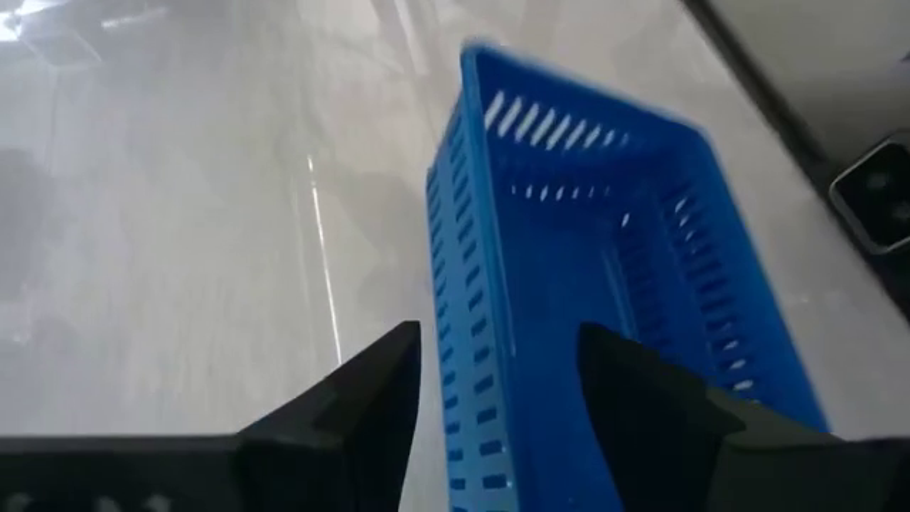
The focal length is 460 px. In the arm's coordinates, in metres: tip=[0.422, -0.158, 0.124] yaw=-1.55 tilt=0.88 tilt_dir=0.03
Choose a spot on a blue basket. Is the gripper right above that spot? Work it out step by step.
Blue basket: pixel (589, 232)
Where the gripper would land: (498, 361)
Error right in the picture ≈ 0.053 m
Error up in the picture ≈ 0.091 m
Picture right, in the arm's axes = (cos(yaw), sin(yaw)) = (cos(-1.55), sin(-1.55)) = (0.021, -1.000)
Picture up, in the arm's axes = (-sin(yaw), cos(yaw)) = (1.000, 0.021)
Move = error right * picture right + error up * picture up = 0.053 * (0.021, -1.000) + 0.091 * (1.000, 0.021) = (0.092, -0.051) m
New position = tip + move = (0.422, -0.158) + (0.092, -0.051) = (0.514, -0.209) m
Distance to move = sqrt(0.092^2 + (-0.051)^2) = 0.105 m
Lined up (within 0.02 m)? 0.105 >= 0.02, so no
